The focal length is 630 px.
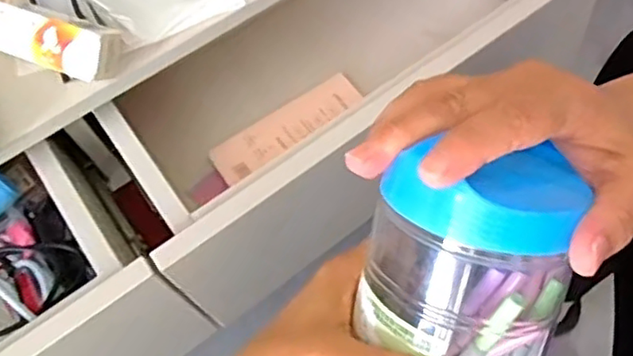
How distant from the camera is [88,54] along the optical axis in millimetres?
518

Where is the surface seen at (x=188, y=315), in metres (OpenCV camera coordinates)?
(-0.117, 0.127, 0.623)

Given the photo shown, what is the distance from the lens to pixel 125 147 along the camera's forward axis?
22.48 inches

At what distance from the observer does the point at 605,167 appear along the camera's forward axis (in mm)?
259

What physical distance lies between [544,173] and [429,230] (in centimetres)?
6.3

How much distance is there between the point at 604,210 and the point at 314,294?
14.3cm

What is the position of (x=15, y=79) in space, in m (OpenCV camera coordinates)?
(-0.256, -0.086, 0.576)

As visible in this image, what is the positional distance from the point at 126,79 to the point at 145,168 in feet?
0.273

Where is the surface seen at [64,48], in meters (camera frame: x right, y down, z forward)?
(-0.198, -0.105, 0.526)

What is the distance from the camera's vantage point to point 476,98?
0.842 feet

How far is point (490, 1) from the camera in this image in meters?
0.723

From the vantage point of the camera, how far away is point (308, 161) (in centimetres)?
53.8

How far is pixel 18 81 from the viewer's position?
22.64 inches

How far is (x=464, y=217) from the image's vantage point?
0.236 metres

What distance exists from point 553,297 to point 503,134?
85 millimetres

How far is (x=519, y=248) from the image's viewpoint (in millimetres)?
234

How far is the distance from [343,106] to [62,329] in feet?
1.068

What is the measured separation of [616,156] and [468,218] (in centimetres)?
7.9
